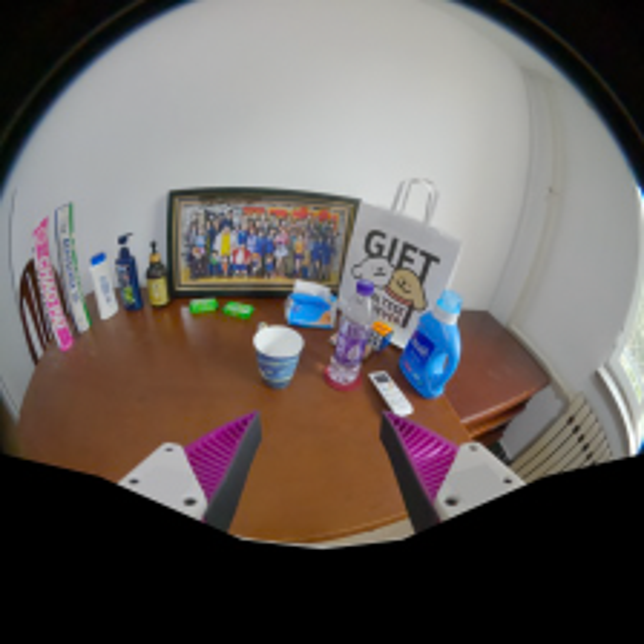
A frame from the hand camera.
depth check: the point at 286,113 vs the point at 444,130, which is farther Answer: point at 444,130
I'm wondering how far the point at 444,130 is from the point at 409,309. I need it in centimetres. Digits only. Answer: 74.6
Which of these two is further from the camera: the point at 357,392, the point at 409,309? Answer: point at 409,309
